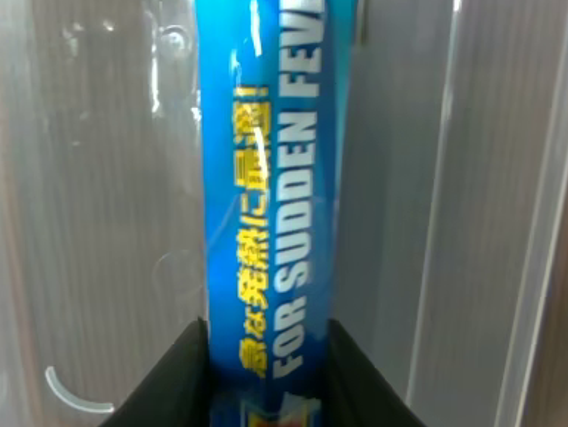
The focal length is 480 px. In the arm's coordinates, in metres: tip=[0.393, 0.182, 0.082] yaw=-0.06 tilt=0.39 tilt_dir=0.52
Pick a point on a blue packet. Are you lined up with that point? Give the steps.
Blue packet: pixel (260, 337)
Spot straight below the gripper: (186, 225)
Error right in the picture ≈ -0.007 m, ignoring height (the point only appears right of the landing spot because of the viewpoint)
Error up in the picture ≈ 0.017 m, ignoring height (the point only appears below the landing spot because of the viewpoint)
Picture right, in the arm's axes = (cos(yaw), sin(yaw)) = (cos(-0.06), sin(-0.06)) = (0.998, -0.060)
Picture up, in the arm's axes = (-sin(yaw), cos(yaw)) = (0.060, 0.998)
Move = error right × picture right + error up × picture up = -0.007 × (0.998, -0.060) + 0.017 × (0.060, 0.998) = (-0.006, 0.017) m
Target = tip + move = (0.393, 0.182) + (-0.006, 0.017) = (0.387, 0.199) m
Distance to move = √((-0.006)² + 0.017²) = 0.018 m
Lined up (within 0.02 m)? 0.018 < 0.02, so yes
